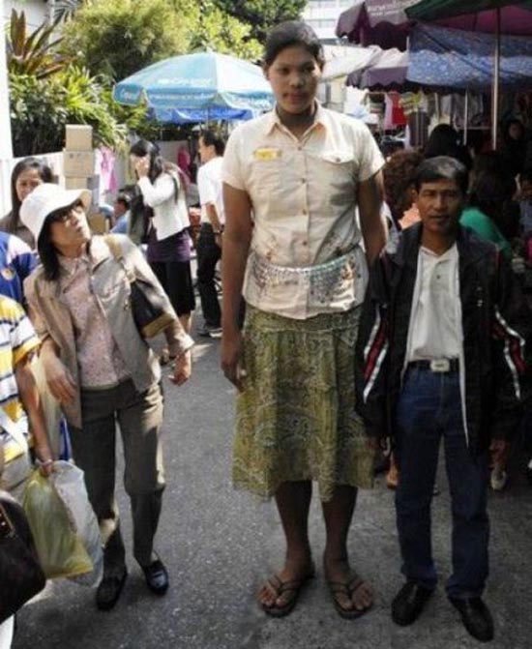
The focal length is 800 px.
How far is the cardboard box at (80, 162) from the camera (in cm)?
740.6
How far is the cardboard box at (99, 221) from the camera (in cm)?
540.6
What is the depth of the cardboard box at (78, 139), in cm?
735.5
